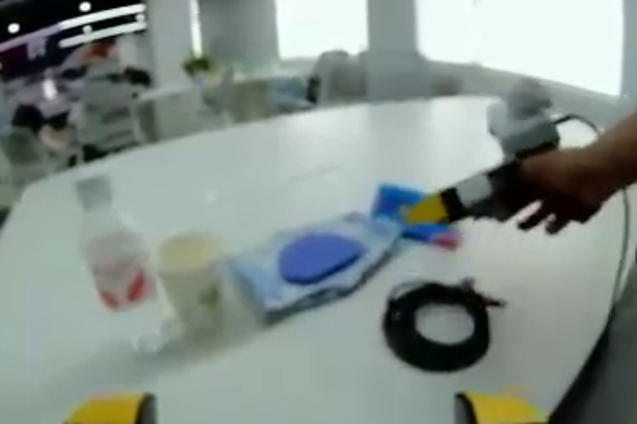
The breadth of the pale paper cup seen at <190, 257> is about 56 mm.
Seen from the camera, the pale paper cup seen at <190, 257> lies at a depth of 315 mm.
The real-world length of the pale paper cup seen at <190, 257> comes to approximately 93 mm.
